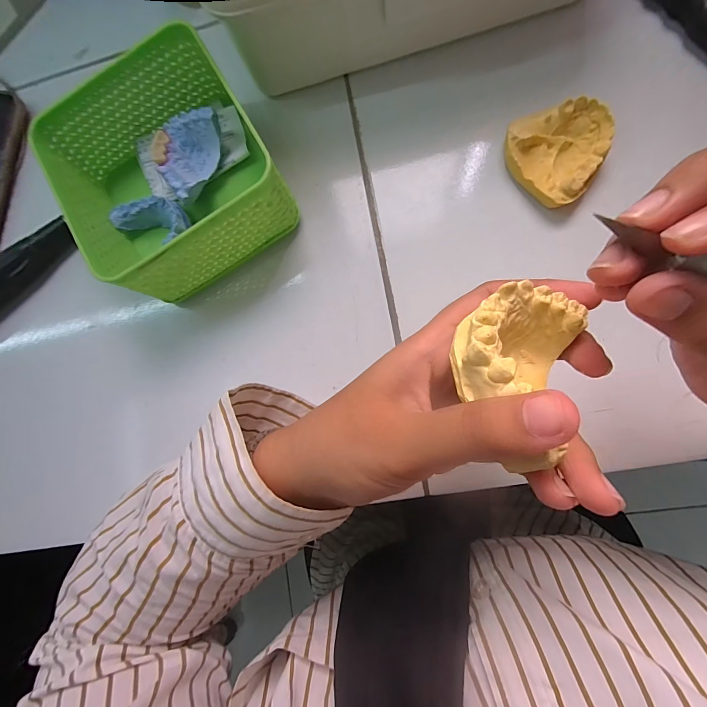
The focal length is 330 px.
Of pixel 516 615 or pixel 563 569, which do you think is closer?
pixel 516 615

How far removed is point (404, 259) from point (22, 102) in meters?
0.362

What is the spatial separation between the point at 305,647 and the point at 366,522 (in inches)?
8.50

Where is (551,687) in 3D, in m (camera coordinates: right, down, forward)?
(0.086, 0.145, 0.145)

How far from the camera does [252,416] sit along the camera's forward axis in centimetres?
22.3

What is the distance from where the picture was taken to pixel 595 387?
219 millimetres

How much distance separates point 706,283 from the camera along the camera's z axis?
89 mm

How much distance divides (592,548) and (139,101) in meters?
0.432

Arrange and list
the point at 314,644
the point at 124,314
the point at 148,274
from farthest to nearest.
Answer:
the point at 124,314 → the point at 148,274 → the point at 314,644

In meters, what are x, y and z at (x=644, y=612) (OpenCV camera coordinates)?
(0.145, 0.129, 0.166)

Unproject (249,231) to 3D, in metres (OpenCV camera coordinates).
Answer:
(-0.070, -0.082, 0.225)

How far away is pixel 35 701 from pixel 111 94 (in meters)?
0.360

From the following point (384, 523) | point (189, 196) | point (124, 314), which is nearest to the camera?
point (189, 196)

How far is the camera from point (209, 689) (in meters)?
0.194

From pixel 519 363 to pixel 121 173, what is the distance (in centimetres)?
33.4

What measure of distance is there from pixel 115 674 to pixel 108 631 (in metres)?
0.021

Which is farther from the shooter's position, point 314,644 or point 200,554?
point 314,644

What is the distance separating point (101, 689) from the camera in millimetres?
175

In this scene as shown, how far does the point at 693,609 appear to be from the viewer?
159 mm

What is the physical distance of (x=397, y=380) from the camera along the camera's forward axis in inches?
5.10

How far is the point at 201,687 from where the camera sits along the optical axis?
0.191 m

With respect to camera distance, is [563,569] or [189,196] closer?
[563,569]

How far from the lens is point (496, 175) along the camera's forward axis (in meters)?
0.234
